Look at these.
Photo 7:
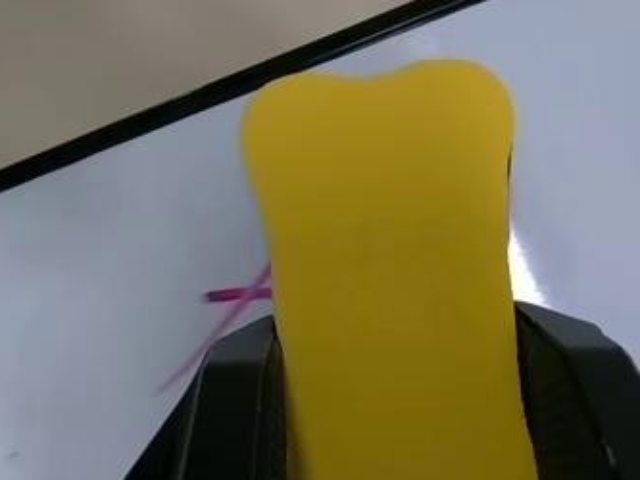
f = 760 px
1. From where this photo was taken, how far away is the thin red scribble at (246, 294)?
Around 4.5 inches.
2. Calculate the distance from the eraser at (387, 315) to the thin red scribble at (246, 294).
Around 1.2 inches.
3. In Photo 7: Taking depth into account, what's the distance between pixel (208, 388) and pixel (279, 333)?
Around 0.6 inches.
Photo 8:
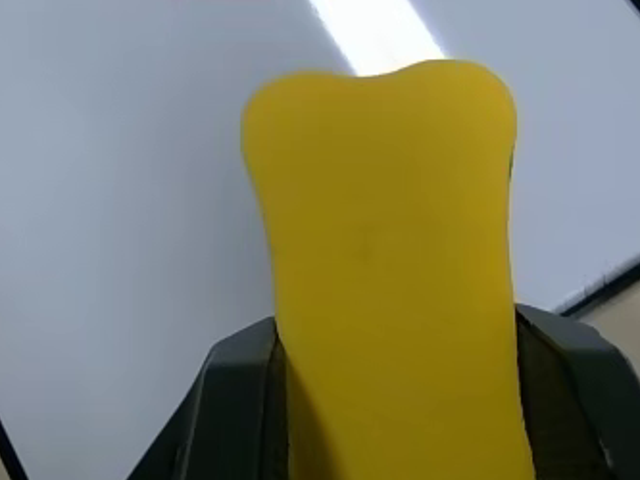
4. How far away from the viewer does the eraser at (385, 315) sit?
Around 3.6 inches.
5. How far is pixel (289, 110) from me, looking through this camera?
Around 3.8 inches.
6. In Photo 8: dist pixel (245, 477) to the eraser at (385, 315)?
Around 1.2 inches.
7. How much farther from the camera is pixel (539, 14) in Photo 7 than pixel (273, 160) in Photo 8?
1.1 inches.
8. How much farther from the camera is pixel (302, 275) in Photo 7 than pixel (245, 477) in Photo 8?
1.1 inches.
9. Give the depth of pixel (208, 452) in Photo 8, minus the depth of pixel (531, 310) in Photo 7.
-1.1 inches.
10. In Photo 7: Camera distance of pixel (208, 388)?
Around 3.1 inches.
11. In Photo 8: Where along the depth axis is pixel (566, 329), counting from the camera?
Around 3.5 inches.
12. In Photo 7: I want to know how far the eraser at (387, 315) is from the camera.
Around 3.5 inches.
